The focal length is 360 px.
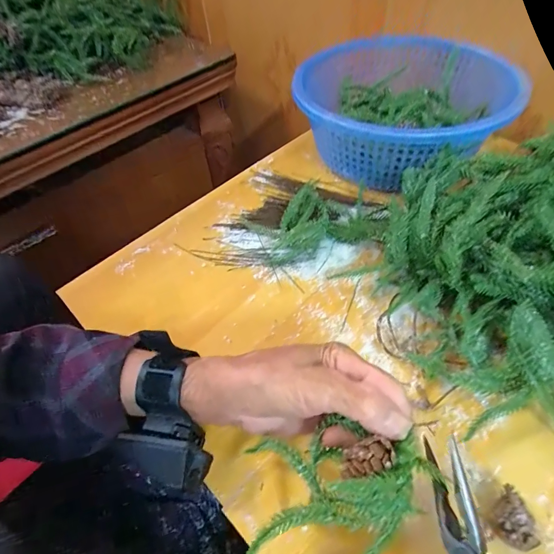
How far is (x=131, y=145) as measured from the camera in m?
0.702

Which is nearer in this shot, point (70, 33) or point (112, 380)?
point (112, 380)

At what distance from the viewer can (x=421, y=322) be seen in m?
0.349

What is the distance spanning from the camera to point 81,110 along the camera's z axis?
2.088 ft

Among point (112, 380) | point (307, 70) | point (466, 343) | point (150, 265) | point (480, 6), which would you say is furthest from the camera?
point (480, 6)

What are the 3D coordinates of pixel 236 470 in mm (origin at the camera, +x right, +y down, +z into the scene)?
(-32, 151, 280)

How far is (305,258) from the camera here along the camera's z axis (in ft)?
1.338

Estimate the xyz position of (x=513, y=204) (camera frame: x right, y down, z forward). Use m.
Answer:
(0.212, -0.065, 0.323)

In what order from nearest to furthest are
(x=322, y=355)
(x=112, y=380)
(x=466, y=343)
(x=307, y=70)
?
(x=322, y=355), (x=112, y=380), (x=466, y=343), (x=307, y=70)

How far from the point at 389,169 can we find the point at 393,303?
0.177 meters

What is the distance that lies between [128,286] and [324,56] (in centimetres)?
39.7

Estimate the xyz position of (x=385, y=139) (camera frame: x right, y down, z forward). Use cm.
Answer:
(11.9, -15.0, 39.2)

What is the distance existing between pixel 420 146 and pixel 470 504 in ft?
1.108

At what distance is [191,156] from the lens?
80.5cm

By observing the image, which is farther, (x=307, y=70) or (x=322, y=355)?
(x=307, y=70)

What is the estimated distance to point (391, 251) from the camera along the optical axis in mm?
350

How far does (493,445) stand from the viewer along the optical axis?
11.02 inches

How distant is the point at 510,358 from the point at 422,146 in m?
0.239

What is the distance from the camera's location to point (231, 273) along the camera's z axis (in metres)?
0.408

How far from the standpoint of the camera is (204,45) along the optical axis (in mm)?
832

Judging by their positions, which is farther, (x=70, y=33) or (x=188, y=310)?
(x=70, y=33)

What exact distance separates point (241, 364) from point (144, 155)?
0.641 m

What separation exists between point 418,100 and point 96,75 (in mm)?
616
